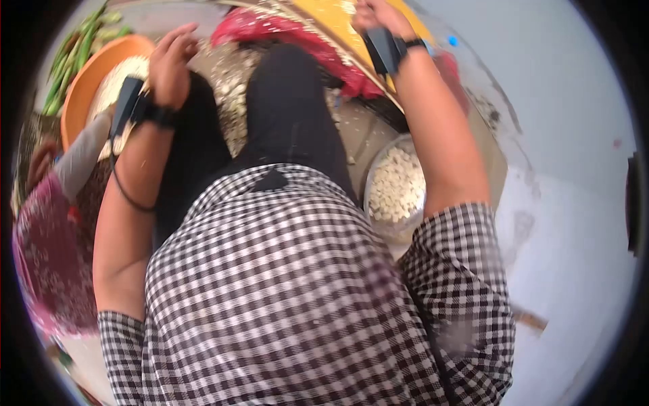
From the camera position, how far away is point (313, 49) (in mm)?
481

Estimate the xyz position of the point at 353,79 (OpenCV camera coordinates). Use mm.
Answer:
(90, -387, 553)

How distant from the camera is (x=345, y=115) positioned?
83.5 cm

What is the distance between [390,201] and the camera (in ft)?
3.31

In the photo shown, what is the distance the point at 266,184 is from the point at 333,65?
474mm

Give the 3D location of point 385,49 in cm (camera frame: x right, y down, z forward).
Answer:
(7.4, -18.7, 19.1)

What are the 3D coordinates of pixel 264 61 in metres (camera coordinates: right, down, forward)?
(-0.122, -0.292, 0.334)

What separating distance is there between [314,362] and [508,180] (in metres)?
2.74

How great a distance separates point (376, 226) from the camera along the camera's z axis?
1066 mm

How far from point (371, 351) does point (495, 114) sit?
1888 millimetres

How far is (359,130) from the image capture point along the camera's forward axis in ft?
2.88

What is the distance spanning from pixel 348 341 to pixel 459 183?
207mm

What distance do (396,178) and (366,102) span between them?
39.0 centimetres

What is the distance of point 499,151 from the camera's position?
159.4 cm

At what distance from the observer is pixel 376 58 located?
0.669 feet

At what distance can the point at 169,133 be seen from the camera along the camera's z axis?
0.20m

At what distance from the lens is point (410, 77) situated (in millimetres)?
210
